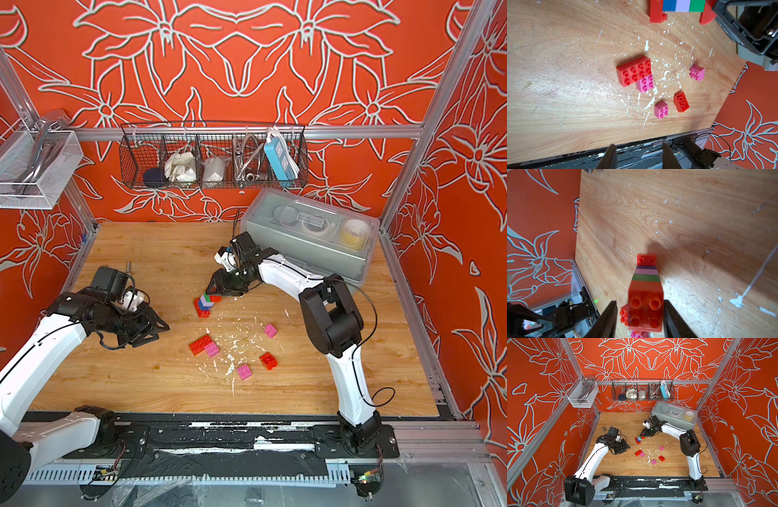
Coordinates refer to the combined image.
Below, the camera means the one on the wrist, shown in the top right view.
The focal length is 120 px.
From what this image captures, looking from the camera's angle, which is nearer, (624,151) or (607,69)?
(607,69)

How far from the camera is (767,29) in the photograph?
15.8 centimetres

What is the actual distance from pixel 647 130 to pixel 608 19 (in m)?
0.283

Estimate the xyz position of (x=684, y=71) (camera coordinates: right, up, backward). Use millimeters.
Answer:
(115, 35, -344)

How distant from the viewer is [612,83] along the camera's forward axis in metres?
0.225

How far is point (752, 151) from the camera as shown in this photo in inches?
25.08

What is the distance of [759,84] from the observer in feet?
2.095

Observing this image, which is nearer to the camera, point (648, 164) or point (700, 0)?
point (700, 0)

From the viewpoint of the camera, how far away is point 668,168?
0.243ft

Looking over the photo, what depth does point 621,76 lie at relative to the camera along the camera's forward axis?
0.685ft

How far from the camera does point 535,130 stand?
0.588ft

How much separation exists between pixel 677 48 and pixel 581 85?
0.217 metres

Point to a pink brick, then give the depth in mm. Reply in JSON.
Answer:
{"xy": [645, 83], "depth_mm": 243}

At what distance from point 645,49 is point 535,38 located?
165mm

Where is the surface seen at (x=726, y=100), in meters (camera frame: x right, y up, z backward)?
(0.471, -0.084, -0.723)

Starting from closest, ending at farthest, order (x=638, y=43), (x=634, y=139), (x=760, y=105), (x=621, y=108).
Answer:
(x=638, y=43) → (x=621, y=108) → (x=634, y=139) → (x=760, y=105)

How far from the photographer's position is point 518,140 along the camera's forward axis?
0.564 ft

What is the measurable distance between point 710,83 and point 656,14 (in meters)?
0.374
